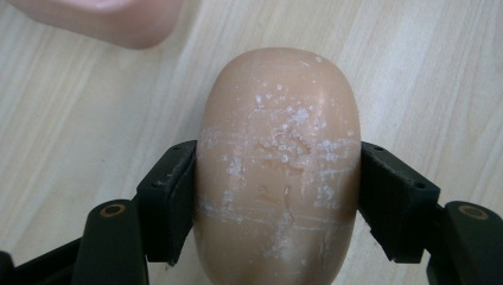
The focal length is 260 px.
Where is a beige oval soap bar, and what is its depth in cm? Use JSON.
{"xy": [278, 163], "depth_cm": 7.2}
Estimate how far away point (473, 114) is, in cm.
13.1
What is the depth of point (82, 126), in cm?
12.9
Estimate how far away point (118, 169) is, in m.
0.13
